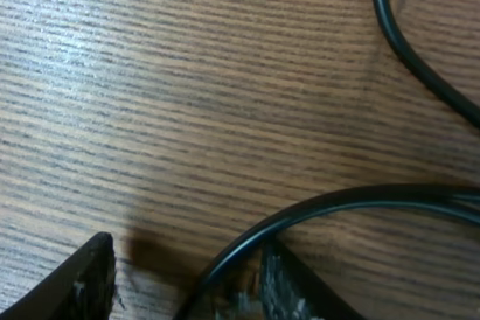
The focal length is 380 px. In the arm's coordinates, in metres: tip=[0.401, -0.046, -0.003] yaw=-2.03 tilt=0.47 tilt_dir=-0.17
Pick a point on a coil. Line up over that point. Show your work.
Coil: pixel (378, 190)
Where the gripper would land: (192, 246)
Error right in the picture ~ 0.047 m
Error up in the picture ~ 0.016 m
Picture right, in the arm's axes = (cos(yaw), sin(yaw)) = (cos(-2.03), sin(-2.03)) = (-0.443, -0.896)
Picture up, in the arm's axes = (-sin(yaw), cos(yaw)) = (0.896, -0.443)
Move = error right * picture right + error up * picture up = 0.047 * (-0.443, -0.896) + 0.016 * (0.896, -0.443) = (-0.006, -0.049) m
Goal = tip + move = (0.401, -0.046) + (-0.006, -0.049) = (0.395, -0.095) m
Length of the move = sqrt((-0.006)**2 + (-0.049)**2) = 0.049 m
Already lined up (within 0.02 m)? 0.049 >= 0.02, so no
